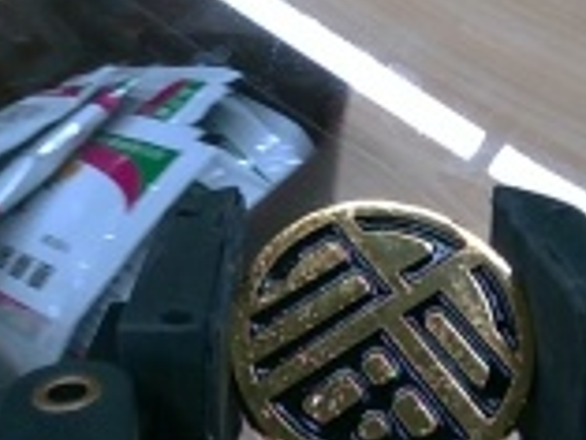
what depth is point <128, 87> at
24.7 cm.
From where this photo was taken, how far away is point <27, 151>?
22.8 cm.
Give the depth of the round gold-and-black knob at <378, 348> relative to the camera.
8.6 cm.
Does point <304, 371> appear deeper in the image than point <475, 16>?
No.
i need the depth for point <464, 247>
9.1 cm.
Which sits in front relative to the camera, point <83, 322> or point <83, 389>?
Point <83, 389>.
